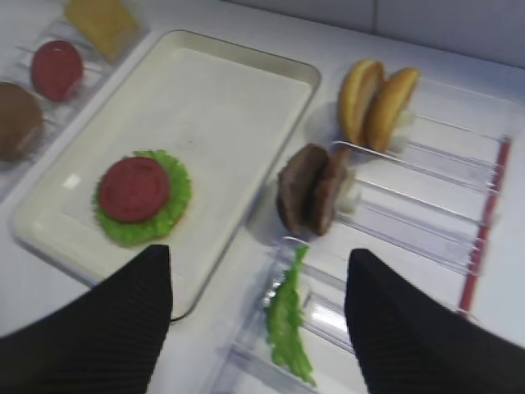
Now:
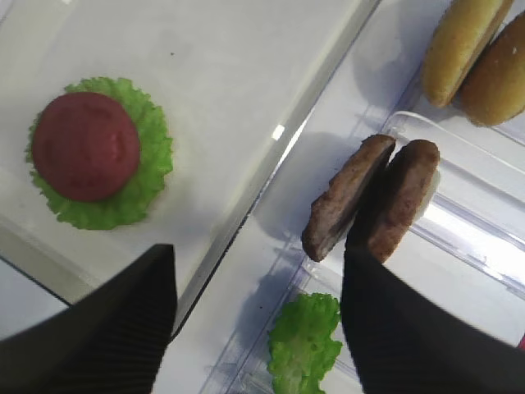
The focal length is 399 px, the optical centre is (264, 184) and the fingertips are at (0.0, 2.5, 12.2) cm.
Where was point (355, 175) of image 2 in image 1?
[300, 155]
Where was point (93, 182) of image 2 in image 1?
[138, 208]
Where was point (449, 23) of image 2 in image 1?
[343, 87]
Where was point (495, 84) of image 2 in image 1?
[375, 112]
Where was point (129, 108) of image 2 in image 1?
[163, 165]
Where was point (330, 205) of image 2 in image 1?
[288, 170]
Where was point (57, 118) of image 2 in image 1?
[115, 173]
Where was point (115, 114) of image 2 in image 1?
[154, 168]
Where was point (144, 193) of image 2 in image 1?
[172, 214]
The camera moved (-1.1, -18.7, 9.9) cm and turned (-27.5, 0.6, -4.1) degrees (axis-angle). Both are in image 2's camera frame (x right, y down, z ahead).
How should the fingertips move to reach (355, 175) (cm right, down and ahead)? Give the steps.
In image 1: (300, 155)
Lens distortion: small
Without the rotation = (300, 155) rotated by (27.5, -0.6, 4.1) degrees = (312, -58)
Disparity in y = -58 − 175 = -233 px
Pixels from centre = -58 − 184 = -242 px
Depth = (focal length × move down − pixels from centre × move ahead) / disparity = (399 × (-18.7) − (-242) × 9.9) / (-233) = (-7461.3 − (-2395.8)) / (-233) = -5065.5 / (-233) = 21.7 cm
Right of the camera = (x − centre x) × depth / focal length = (355 − 264) × 21.7 / 399 = 4.9 cm
Down from the camera = (y − centre y) × depth / focal length = (175 − 184) × 21.7 / 399 = -0.5 cm
Offset = (right, down, depth) − fingertips = (4.9, -0.5, 21.7) − (0.0, 2.5, 12.2) = (4.9, -3.0, 9.5) cm
Between the fingers? no
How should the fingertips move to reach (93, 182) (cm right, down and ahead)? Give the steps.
In image 1: (138, 208)
Lens distortion: small
Without the rotation = (138, 208) rotated by (27.5, -0.6, 4.1) degrees = (126, -5)
Disparity in y = -5 − 182 = -187 px
Pixels from centre = -5 − 184 = -189 px
Depth = (focal length × move down − pixels from centre × move ahead) / disparity = (399 × (-18.7) − (-189) × 9.9) / (-187) = (-7461.3 − (-1871.1)) / (-187) = -5590.2 / (-187) = 29.9 cm
Right of the camera = (x − centre x) × depth / focal length = (93 − 264) × 29.9 / 399 = -12.8 cm
Down from the camera = (y − centre y) × depth / focal length = (182 − 184) × 29.9 / 399 = -0.1 cm
Offset = (right, down, depth) − fingertips = (-12.8, -0.1, 29.9) − (0.0, 2.5, 12.2) = (-12.8, -2.6, 17.7) cm
Between the fingers? no
